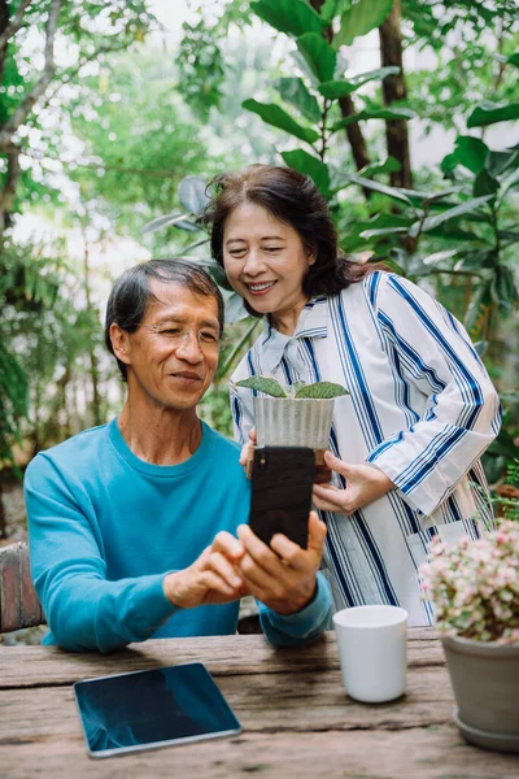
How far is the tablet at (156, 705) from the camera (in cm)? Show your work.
Edge pixels: (81, 724), (225, 699)
Actual span ≈ 20.2 cm
Span in the image = √((225 − 81)² + (724 − 699)²) = 146 px
Focal length ≈ 800 px
Distance = focal length × actual span ÷ span in the image = 800 × 20.2 ÷ 146 = 110.7 cm
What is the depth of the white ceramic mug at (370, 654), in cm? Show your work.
Edge pixels: (370, 605), (370, 703)
Actual span ≈ 13.4 cm
Span in the image = 703 − 605 = 98 px
Distance = focal length × actual span ÷ span in the image = 800 × 13.4 ÷ 98 = 109.4 cm
